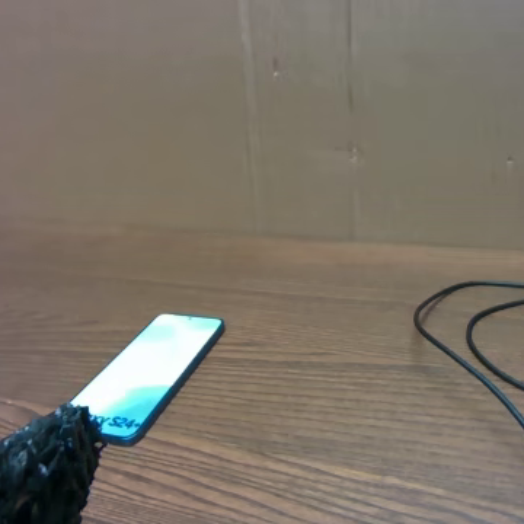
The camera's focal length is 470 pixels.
Measure the sideways offset of the phone at pixel (125, 398) from the jaws. Measure in millimeters.
My estimate is 163 mm left.

How far is it, along the gripper's heading, from the fingertips to the phone at pixel (125, 398)? Measure in millimeters.
219 mm along the approach axis.

